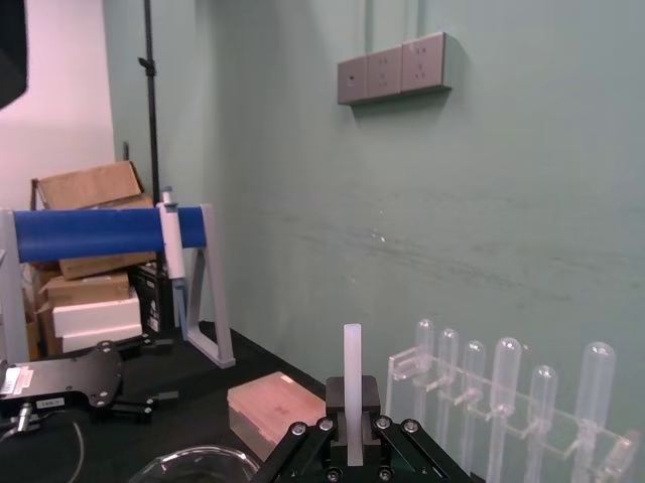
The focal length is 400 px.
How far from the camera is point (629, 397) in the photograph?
0.548m

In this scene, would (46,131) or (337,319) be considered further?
(46,131)

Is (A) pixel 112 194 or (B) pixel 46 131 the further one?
(B) pixel 46 131

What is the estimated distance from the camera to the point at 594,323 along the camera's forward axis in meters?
0.575

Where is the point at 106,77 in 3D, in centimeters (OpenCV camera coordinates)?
(-126.3, -97.7, 225.6)

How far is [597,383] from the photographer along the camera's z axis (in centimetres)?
21.7

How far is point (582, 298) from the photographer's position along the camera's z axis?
582 mm

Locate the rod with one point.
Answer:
(352,366)

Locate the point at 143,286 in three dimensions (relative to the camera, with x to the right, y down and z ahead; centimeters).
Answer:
(-81.3, 17.1, 175.8)

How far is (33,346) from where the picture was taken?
71.27 inches

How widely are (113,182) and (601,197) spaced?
171.6 cm

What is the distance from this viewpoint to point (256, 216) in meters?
1.233

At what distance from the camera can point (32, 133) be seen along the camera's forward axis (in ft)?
6.870

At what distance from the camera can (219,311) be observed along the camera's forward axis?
0.674m

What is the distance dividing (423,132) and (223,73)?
819mm

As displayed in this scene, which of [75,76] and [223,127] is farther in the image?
[75,76]

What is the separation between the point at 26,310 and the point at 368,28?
200.2cm

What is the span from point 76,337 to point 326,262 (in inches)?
45.77
